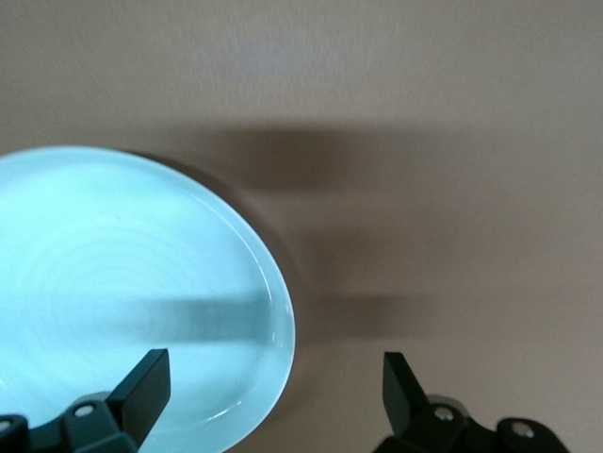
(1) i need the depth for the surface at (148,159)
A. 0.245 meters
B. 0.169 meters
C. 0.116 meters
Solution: B
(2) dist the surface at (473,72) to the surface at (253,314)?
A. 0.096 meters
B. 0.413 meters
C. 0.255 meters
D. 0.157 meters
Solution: D
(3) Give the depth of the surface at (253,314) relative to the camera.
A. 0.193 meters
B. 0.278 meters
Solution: A
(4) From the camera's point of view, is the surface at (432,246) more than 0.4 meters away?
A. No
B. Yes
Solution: A
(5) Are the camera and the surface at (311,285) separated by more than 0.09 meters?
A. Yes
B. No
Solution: A
